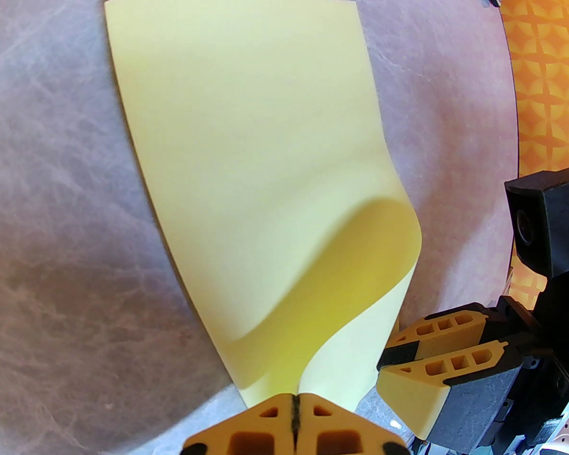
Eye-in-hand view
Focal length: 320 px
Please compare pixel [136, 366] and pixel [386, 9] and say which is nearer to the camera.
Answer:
pixel [136, 366]
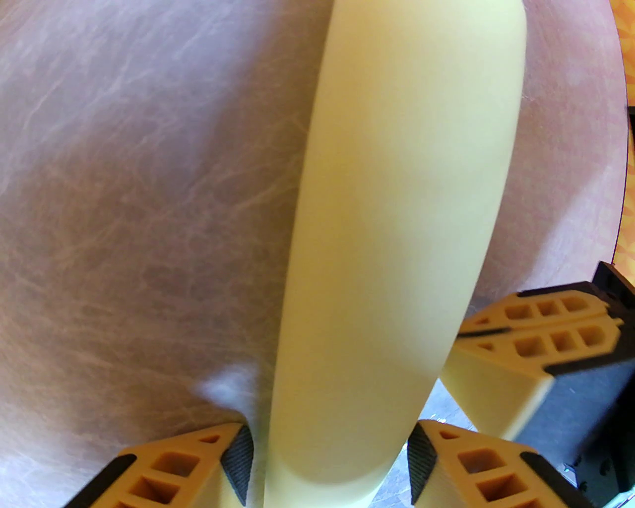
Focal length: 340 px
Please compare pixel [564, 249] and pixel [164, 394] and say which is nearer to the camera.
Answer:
pixel [164, 394]
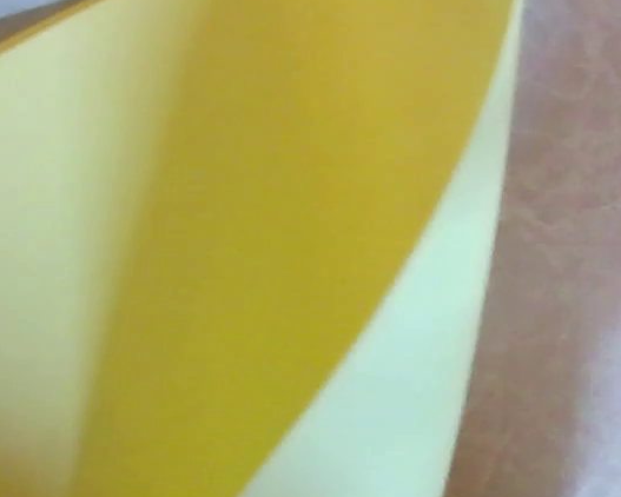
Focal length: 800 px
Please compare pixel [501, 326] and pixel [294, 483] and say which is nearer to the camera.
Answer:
pixel [294, 483]
